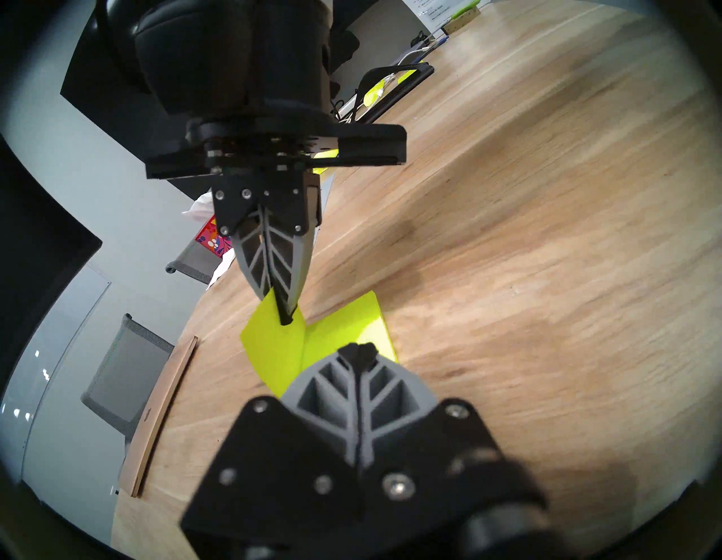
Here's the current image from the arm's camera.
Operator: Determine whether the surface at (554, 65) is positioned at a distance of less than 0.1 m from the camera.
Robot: No.
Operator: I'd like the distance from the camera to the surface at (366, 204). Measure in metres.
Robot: 0.320 m.
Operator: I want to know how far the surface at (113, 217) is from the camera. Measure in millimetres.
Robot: 1851 mm.
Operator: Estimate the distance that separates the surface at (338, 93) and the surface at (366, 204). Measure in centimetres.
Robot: 97.9 cm.
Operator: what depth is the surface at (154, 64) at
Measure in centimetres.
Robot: 6.6 cm.
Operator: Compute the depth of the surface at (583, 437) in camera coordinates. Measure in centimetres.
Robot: 7.8 cm.
